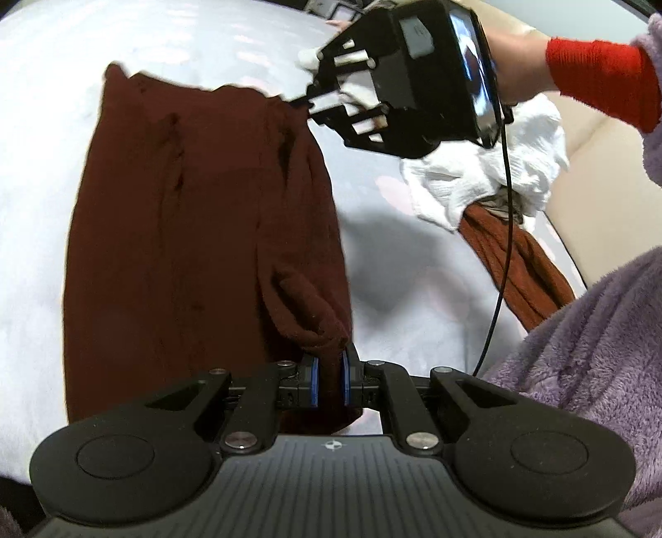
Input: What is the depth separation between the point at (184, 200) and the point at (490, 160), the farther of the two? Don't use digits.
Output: One hundred sixty-five millimetres
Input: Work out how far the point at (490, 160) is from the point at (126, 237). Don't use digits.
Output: Four hundred sixty-six millimetres
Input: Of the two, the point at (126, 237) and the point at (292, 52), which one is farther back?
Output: The point at (292, 52)
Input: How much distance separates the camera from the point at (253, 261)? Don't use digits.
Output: Two hundred thirty-four millimetres
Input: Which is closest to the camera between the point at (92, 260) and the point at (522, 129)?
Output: The point at (92, 260)
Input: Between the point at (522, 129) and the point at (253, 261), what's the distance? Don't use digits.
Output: Four hundred forty-seven millimetres
